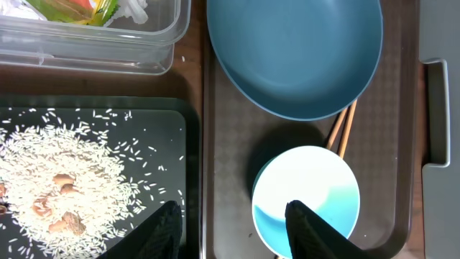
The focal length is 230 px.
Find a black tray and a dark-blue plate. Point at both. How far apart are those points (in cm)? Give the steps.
Black tray: at (144, 123), depth ≈ 24.1 cm
Dark-blue plate: at (295, 50), depth ≈ 28.5 cm
Gap in the image plane ≈ 19.1 cm
Depth gap = 28.5 − 24.1 = 4.4 cm
Straight-line distance = √(gap in the image plane² + depth gap²) = √(19.1² + 4.4²) = 19.6 cm
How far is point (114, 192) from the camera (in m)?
0.234
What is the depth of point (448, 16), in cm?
30.4
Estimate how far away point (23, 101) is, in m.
0.200
